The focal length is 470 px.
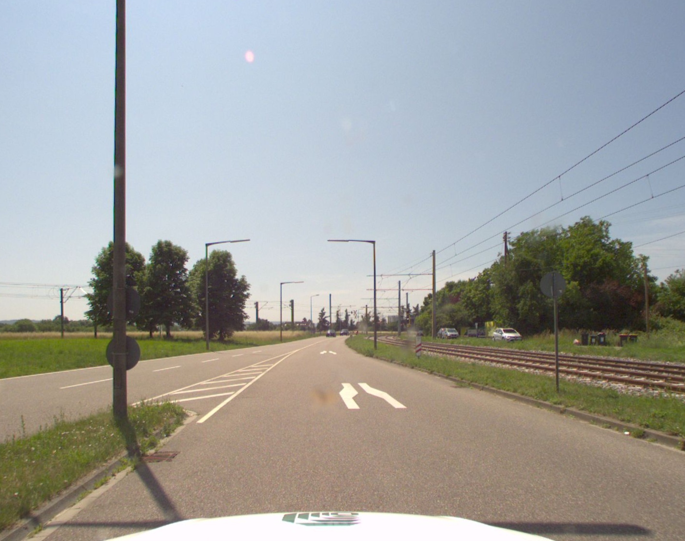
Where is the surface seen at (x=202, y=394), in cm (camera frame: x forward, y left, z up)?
(1169, 367, -319)

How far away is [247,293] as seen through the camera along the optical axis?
54.3m

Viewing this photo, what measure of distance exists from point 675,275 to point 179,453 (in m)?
56.1

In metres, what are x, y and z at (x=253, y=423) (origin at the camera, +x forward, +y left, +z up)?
(7.87, 1.57, -2.65)

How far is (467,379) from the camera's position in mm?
14229

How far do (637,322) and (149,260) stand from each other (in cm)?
4835

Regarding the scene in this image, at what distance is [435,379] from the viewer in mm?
15824

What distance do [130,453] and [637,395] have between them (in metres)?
9.48

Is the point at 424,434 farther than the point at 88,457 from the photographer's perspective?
Yes

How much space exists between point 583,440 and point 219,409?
21.4 ft

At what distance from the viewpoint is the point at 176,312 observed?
47.3m

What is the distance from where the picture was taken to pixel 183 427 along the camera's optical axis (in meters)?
7.46

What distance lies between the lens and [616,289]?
149ft

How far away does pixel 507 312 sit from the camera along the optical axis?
1995 inches

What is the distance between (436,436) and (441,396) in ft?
15.7

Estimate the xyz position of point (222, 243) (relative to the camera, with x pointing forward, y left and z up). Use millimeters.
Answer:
(38184, 9841, 2084)

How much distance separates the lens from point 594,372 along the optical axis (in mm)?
14931

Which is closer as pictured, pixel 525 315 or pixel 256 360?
pixel 256 360

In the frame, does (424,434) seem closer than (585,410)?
Yes

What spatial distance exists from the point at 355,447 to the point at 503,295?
4703 centimetres

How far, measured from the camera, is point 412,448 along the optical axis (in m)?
6.09

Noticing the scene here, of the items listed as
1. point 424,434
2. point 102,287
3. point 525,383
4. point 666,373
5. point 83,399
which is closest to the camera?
point 424,434

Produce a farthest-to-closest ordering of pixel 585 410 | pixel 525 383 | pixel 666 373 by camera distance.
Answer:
pixel 666 373, pixel 525 383, pixel 585 410
